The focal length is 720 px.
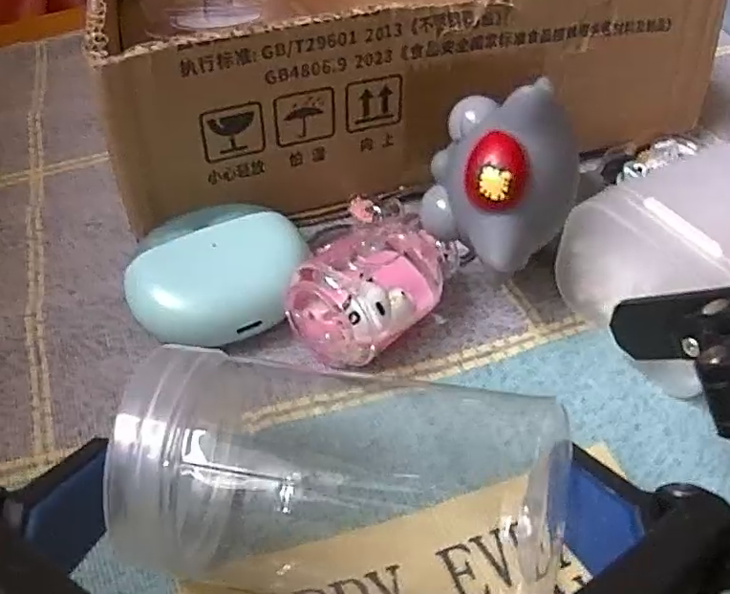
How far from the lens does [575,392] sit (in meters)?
0.20

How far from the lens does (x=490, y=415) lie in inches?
5.07

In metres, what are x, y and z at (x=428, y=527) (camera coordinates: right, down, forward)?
(0.011, 0.041, 0.122)

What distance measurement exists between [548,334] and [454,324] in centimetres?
3.0

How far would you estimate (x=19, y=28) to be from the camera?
39.3 cm

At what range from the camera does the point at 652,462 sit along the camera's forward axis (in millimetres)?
182

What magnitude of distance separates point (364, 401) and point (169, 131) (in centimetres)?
12.0

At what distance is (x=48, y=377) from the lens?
199 mm

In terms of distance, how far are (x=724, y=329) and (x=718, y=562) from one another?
0.07m

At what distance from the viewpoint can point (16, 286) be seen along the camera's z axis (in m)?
0.23

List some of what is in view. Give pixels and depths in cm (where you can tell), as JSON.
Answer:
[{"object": "clear cup", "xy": [324, 471]}, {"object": "grey toy", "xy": [510, 179], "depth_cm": 17.7}]

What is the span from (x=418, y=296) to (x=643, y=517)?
0.11 metres

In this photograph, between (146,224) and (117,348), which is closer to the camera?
(117,348)

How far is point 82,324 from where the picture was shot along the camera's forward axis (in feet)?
0.70

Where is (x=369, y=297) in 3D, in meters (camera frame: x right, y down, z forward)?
(0.001, 0.000, 0.196)

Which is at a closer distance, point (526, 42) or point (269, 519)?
point (269, 519)

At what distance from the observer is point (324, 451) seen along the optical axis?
12.4cm

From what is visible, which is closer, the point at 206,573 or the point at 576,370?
the point at 206,573
